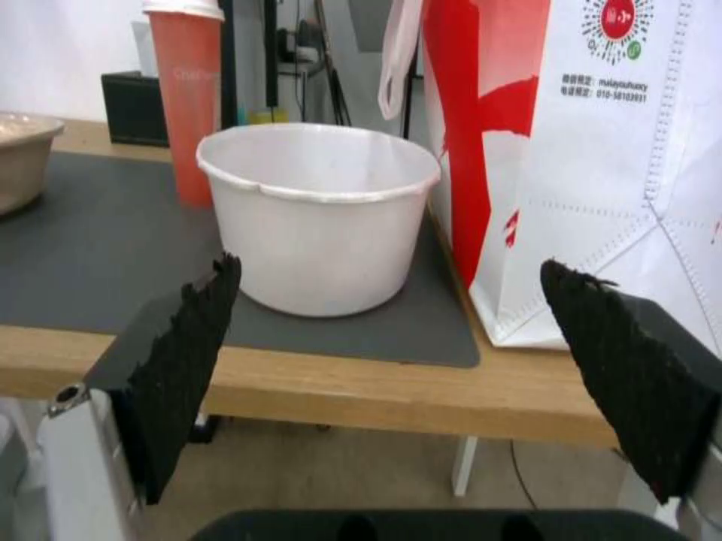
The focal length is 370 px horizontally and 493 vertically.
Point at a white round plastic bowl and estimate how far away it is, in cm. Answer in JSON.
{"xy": [320, 204], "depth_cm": 26.5}
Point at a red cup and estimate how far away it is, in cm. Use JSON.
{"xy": [186, 40], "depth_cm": 41.9}
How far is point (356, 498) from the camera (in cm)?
111.2
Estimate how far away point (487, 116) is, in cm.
28.7
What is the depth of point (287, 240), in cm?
28.4
